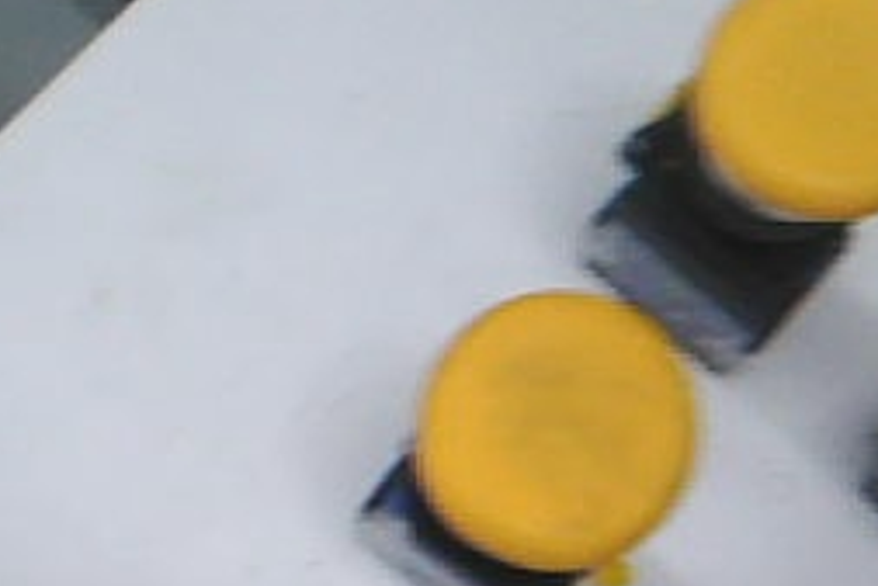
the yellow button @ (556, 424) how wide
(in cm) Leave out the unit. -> 3.5
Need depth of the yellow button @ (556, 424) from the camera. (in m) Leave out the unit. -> 0.223
